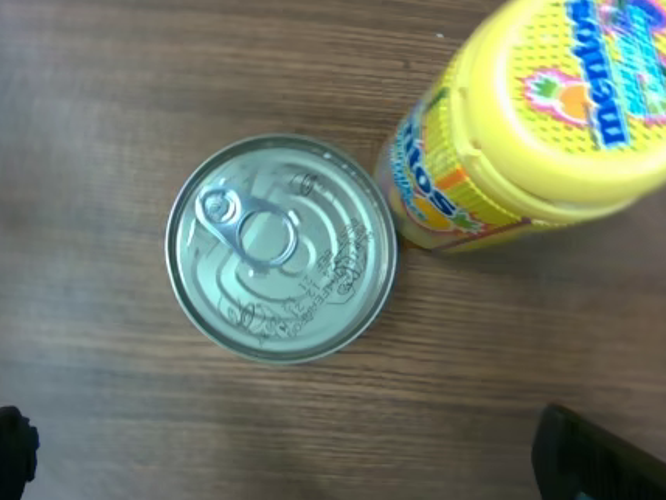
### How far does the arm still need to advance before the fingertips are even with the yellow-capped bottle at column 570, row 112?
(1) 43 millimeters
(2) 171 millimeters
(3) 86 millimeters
(1)

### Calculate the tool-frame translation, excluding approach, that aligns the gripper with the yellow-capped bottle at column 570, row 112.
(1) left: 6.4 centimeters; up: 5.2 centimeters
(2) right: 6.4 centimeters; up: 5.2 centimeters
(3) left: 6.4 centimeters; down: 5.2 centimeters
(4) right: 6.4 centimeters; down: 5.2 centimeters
(2)

